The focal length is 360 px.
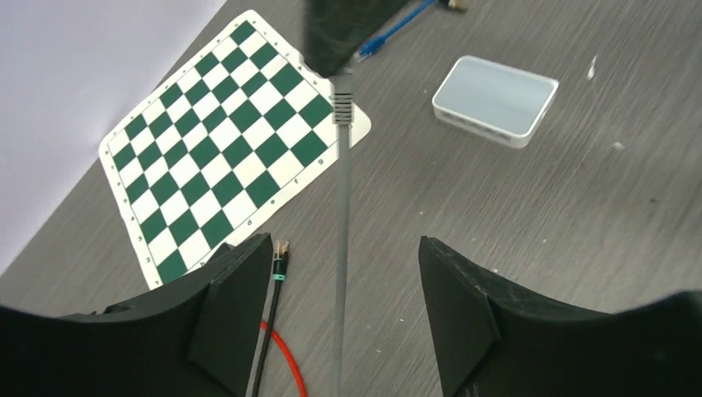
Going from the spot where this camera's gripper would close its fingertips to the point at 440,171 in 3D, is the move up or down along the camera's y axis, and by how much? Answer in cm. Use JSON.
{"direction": "up", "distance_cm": 4.7}

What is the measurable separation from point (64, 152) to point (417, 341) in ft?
1.908

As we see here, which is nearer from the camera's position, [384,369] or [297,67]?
[384,369]

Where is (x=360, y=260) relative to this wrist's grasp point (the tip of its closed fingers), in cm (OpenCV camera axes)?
(1.3, 4.4, 21.1)

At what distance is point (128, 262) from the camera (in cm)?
46.2

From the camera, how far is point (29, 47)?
0.460 metres

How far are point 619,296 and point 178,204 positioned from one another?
483 millimetres

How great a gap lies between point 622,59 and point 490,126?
5.83 inches

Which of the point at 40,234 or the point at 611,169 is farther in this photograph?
the point at 40,234

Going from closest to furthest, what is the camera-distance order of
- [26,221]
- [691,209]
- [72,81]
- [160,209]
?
1. [691,209]
2. [160,209]
3. [72,81]
4. [26,221]

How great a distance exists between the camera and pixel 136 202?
1.623 feet

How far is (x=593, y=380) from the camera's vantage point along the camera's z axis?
0.049 meters

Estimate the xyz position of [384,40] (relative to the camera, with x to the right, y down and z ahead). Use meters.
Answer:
(0.041, -0.197, 0.441)

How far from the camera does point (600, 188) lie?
312mm

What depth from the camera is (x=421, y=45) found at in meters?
0.432

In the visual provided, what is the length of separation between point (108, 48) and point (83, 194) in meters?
0.223

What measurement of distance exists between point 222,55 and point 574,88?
0.478 m

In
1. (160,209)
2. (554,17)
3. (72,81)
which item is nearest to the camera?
(554,17)

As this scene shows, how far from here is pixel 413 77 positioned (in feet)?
1.377

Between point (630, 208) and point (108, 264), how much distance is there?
591 millimetres

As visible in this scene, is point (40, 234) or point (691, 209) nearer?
point (691, 209)

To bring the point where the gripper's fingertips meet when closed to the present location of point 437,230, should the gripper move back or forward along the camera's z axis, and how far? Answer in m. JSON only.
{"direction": "forward", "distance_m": 0.197}

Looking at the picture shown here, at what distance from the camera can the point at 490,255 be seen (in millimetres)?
323

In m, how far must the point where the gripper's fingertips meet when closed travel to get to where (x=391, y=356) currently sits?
0.213

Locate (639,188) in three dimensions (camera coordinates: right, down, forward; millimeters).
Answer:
(247, -10, 302)

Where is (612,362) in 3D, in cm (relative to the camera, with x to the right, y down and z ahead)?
(3.4, 2.1, 4.5)

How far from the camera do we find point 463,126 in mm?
377
